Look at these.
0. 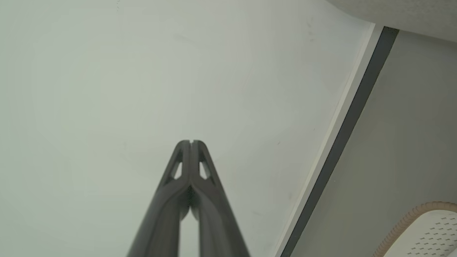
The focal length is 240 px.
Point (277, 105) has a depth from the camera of 61.8 cm.
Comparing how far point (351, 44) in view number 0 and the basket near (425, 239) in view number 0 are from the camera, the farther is point (351, 44) in view number 0.
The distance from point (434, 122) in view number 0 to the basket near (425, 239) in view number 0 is 23.9 cm.
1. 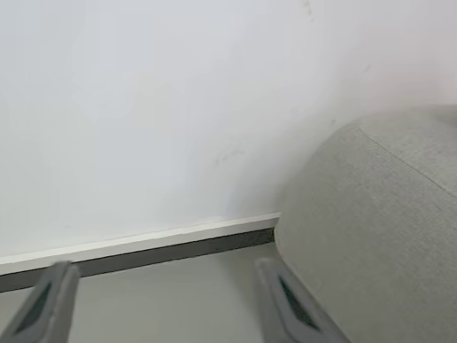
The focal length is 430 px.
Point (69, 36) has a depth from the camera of 49.8 cm.
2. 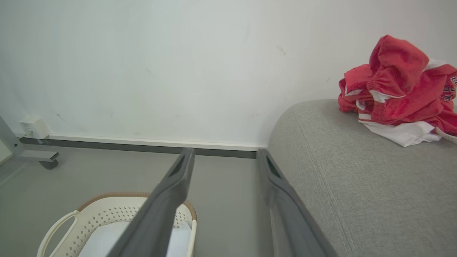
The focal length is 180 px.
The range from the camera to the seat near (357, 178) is 23.5 cm.
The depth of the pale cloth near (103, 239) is 42.5 cm.
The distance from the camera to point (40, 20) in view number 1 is 47.4 cm.
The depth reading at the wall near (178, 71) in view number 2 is 57.3 cm.
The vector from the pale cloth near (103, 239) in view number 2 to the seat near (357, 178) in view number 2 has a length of 56.2 cm.
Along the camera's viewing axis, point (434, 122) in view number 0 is 50.2 cm out.
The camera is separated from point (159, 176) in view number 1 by 66.9 cm.
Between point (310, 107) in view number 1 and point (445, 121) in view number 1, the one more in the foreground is point (445, 121) in view number 1.
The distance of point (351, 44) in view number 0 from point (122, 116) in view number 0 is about 55.4 cm.
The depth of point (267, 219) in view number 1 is 84.5 cm.
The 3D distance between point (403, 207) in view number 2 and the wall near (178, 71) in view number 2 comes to 61.5 cm.
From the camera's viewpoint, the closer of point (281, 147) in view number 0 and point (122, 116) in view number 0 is point (122, 116) in view number 0.
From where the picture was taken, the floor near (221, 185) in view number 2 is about 65.2 cm away.
